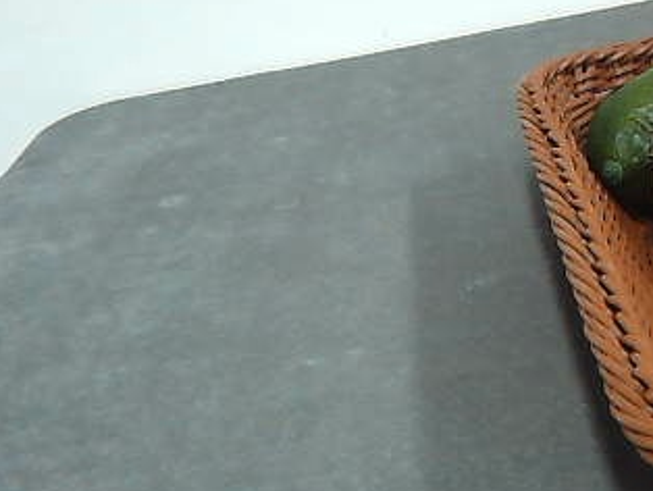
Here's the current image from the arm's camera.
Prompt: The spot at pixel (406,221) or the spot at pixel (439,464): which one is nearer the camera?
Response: The spot at pixel (439,464).

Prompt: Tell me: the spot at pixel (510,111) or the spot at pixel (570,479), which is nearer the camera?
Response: The spot at pixel (570,479).

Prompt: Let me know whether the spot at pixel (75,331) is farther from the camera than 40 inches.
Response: No.

